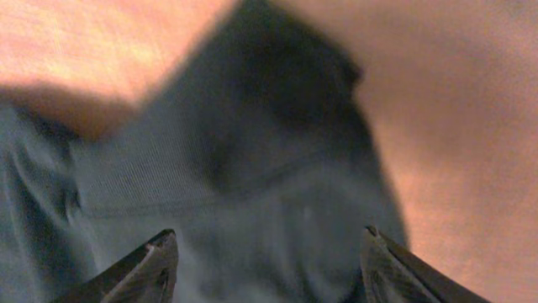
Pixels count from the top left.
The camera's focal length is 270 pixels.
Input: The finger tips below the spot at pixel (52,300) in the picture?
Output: No
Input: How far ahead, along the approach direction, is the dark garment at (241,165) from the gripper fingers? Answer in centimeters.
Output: 5.3 centimeters
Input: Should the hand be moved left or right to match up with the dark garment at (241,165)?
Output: Left
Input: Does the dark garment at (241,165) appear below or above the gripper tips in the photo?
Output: Above
